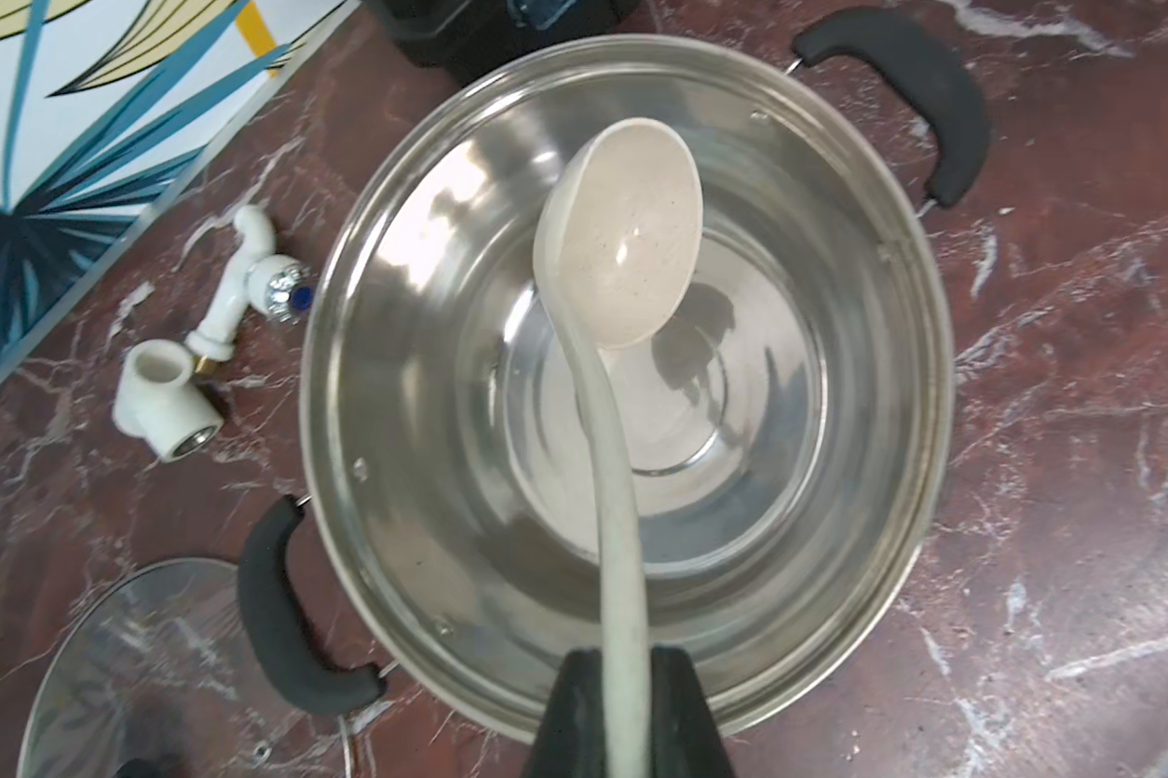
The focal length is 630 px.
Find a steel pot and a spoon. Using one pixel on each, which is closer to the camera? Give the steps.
Steel pot: pixel (428, 342), depth ≈ 31.2 cm
Spoon: pixel (619, 237), depth ≈ 26.1 cm
Depths: 26.1 < 31.2
Answer: spoon
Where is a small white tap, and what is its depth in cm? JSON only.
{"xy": [242, 274], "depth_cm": 40.6}
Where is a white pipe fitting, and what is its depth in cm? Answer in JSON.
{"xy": [166, 401], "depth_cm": 38.4}
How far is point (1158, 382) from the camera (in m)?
0.299
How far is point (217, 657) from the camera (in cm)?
38.9
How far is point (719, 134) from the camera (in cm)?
28.4
